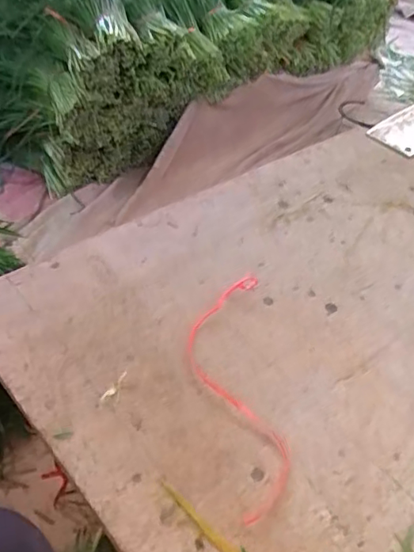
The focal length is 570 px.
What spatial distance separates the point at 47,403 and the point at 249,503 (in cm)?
18.9

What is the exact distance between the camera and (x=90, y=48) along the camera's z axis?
107.2 centimetres

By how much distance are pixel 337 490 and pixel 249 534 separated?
0.08m

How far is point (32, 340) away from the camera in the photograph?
537 millimetres

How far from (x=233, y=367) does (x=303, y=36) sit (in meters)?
1.14

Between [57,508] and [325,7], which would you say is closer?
[57,508]

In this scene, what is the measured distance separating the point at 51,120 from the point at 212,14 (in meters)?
0.46

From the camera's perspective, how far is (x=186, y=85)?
1276 millimetres

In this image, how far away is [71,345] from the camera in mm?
541

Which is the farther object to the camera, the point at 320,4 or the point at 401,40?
the point at 401,40

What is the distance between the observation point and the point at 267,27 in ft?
4.33

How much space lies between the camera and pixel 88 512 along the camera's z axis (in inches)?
31.48

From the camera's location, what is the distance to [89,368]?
0.53 metres

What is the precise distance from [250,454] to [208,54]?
3.213 ft

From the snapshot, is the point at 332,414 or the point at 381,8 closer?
the point at 332,414

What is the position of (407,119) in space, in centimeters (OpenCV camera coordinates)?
(33.6, -26.2, 94.7)

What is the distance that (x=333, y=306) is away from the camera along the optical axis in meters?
0.62

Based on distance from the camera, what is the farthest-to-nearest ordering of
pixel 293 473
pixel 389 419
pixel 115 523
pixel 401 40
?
pixel 401 40
pixel 389 419
pixel 293 473
pixel 115 523

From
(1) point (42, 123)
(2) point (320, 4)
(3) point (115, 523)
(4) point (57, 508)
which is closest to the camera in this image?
(3) point (115, 523)

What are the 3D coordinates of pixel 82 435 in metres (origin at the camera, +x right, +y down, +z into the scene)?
(-0.105, 0.134, 0.481)

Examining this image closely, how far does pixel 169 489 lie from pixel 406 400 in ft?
0.78

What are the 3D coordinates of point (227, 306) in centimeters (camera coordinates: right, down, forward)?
(2.1, 3.1, 59.4)

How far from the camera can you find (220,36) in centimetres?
121.7
